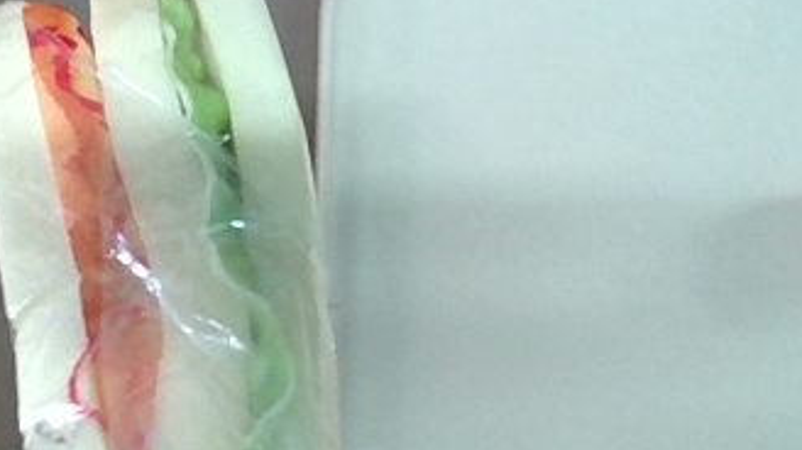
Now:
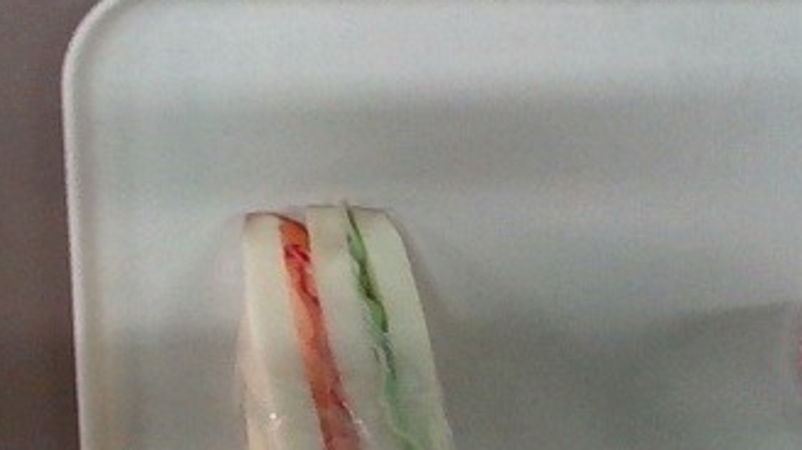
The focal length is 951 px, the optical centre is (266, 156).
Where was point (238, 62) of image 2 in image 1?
[445, 2]
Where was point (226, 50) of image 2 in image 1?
out of view
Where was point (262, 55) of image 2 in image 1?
out of view
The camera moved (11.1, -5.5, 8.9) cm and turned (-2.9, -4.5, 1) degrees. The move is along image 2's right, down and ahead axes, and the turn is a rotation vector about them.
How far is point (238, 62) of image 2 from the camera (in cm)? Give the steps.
Match in image 1: (445, 2)
Lens distortion: small
Corrected for the turn = (445, 2) rotated by (2.9, 4.5, -1) degrees = (523, -55)
Disparity in x = 523 - 238 = 285 px
Pixels from centre = 523 - 266 = 257 px
Depth = (focal length * move right - pixels from centre * move ahead) / disparity = (951 * 11.1 - 257 * 8.9) / 285 = (10556.1 - 2287.3) / 285 = 8268.8 / 285 = 29.0 cm
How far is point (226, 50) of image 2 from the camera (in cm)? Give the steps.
Match in image 1: out of view, so can't triangulate
Depth by eye ~ 28.9 cm
